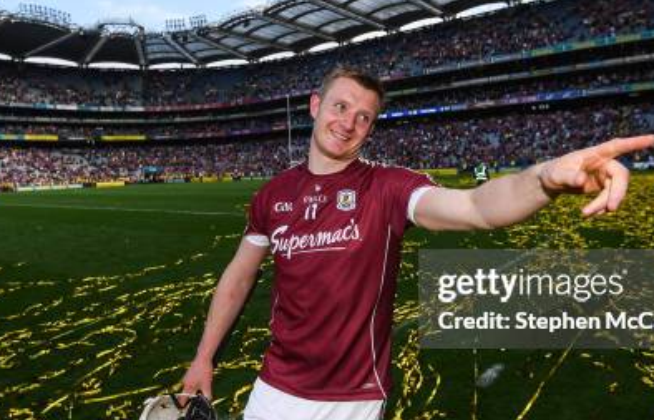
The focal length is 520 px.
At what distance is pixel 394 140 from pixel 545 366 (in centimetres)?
5751

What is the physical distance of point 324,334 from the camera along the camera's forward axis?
2198 mm

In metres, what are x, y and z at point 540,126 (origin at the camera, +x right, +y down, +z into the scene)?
(21.16, -8.28, 51.21)

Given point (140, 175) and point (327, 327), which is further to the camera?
point (140, 175)

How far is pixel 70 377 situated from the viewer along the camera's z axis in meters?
5.36

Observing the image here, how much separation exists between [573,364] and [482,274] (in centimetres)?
365

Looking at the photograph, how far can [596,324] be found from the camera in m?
6.07

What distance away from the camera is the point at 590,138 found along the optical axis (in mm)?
46872

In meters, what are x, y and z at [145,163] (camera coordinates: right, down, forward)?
(-25.49, -6.59, 72.61)

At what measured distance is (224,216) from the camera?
61.5ft

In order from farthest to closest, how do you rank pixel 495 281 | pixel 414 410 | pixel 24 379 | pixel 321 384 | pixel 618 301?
1. pixel 495 281
2. pixel 618 301
3. pixel 24 379
4. pixel 414 410
5. pixel 321 384

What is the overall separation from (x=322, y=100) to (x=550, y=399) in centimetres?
341

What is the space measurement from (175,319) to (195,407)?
16.5ft

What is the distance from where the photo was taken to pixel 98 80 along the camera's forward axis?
7413 centimetres

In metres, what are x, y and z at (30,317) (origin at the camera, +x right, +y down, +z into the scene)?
(-4.19, 1.52, 7.40)

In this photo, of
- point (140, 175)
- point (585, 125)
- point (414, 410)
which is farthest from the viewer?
point (140, 175)

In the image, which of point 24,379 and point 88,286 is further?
point 88,286

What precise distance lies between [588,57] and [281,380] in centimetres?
5625

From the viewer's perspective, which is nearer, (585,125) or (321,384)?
(321,384)

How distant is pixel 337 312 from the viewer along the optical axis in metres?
2.19

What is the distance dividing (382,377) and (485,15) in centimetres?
6066

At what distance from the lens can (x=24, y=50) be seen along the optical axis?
211ft

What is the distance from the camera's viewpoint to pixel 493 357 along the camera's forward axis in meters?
5.35
